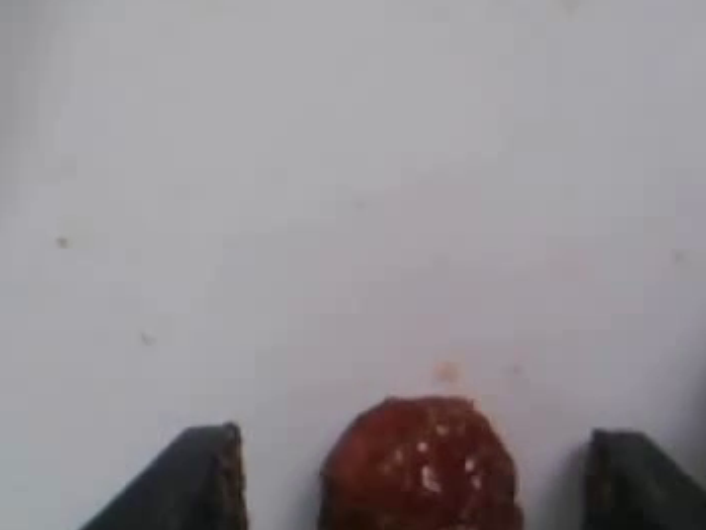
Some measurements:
Question: i need the depth for the dates at (421, 508)
Answer in inches. Answer in JSON.
Answer: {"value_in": 4.4}

Question: i need the depth for the surface at (524, 5)
Answer in inches. Answer in JSON.
Answer: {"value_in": 4.3}

Question: i need the depth for the surface at (492, 69)
Answer in inches. Answer in JSON.
Answer: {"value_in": 4.4}

Question: i need the depth for the surface at (53, 270)
Answer in inches. Answer in JSON.
Answer: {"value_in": 5.2}

Question: i need the depth for the surface at (318, 73)
Answer in inches. Answer in JSON.
Answer: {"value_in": 4.6}

Question: i need the depth for the surface at (43, 361)
Answer in inches. Answer in JSON.
Answer: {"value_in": 5.4}

Question: please estimate depth for the surface at (172, 381)
Answer in inches. Answer in JSON.
Answer: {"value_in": 5.2}

